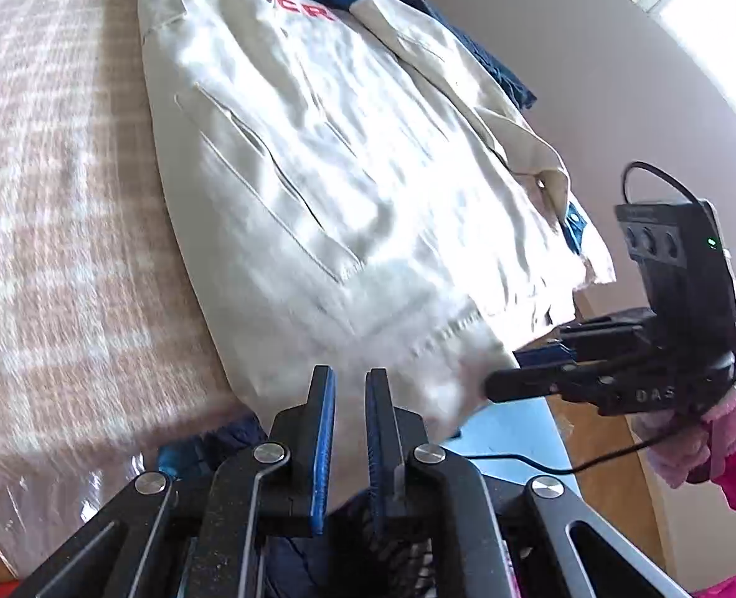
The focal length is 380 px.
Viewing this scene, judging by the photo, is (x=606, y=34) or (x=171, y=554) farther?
(x=606, y=34)

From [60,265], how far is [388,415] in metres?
0.19

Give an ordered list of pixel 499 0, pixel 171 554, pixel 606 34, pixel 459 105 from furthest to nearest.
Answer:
pixel 499 0
pixel 606 34
pixel 459 105
pixel 171 554

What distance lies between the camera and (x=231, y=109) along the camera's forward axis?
0.22m

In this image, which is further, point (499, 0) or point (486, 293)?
point (499, 0)

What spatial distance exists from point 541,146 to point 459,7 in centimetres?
137.0

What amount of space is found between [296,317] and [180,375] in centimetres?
6.9

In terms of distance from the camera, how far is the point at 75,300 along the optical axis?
16.2cm

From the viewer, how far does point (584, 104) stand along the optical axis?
3.544 feet

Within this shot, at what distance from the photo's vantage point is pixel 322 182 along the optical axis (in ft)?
0.80

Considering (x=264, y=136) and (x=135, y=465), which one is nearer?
(x=135, y=465)

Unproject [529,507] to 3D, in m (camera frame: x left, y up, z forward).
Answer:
(-0.035, -0.045, 0.068)

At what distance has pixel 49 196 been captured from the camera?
170 millimetres

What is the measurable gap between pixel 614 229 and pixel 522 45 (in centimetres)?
80.3

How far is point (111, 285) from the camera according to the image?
0.18 m

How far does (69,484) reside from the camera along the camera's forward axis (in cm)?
13.4

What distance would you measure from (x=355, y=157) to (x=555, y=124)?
1258 mm

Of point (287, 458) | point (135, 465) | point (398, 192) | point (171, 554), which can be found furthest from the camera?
point (398, 192)

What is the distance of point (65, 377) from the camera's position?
0.15 metres

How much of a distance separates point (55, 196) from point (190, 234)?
3.87 inches

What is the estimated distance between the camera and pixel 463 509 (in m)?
0.07

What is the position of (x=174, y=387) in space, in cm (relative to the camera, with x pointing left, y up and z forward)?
(9.9, -4.6, 17.5)

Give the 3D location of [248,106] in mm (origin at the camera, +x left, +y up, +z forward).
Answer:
(82, 133, 232)
